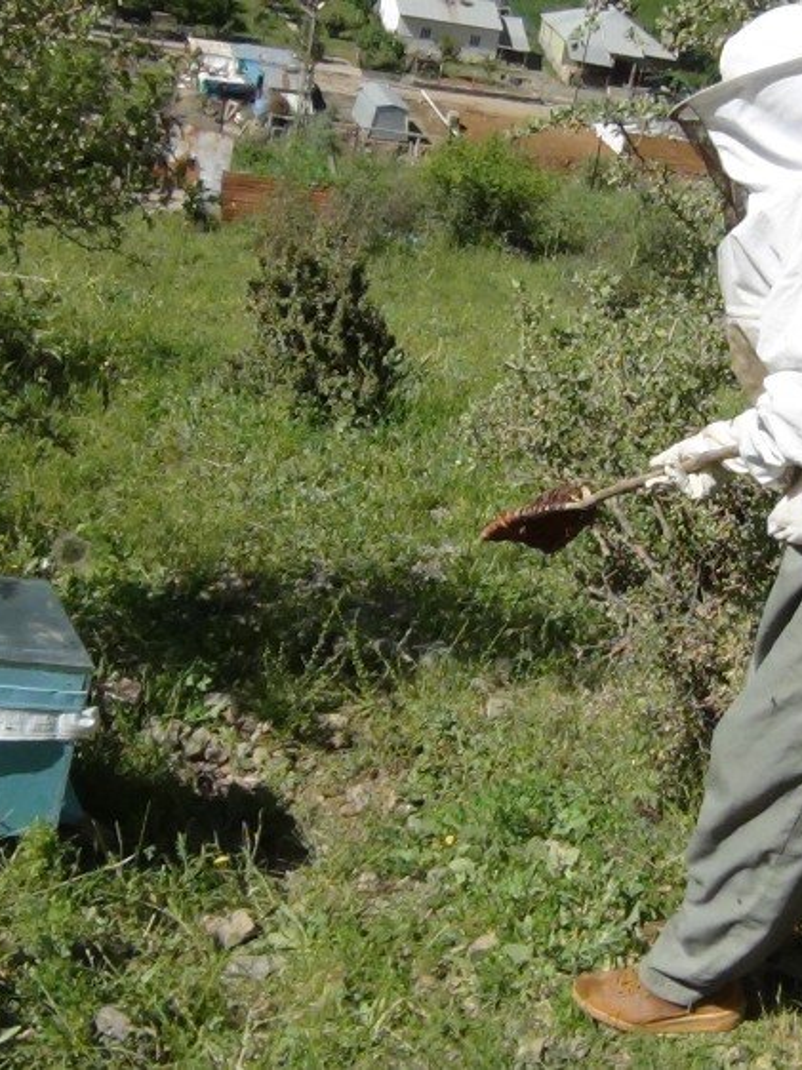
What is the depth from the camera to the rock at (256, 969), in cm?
315.4
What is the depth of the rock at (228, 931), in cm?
324.6
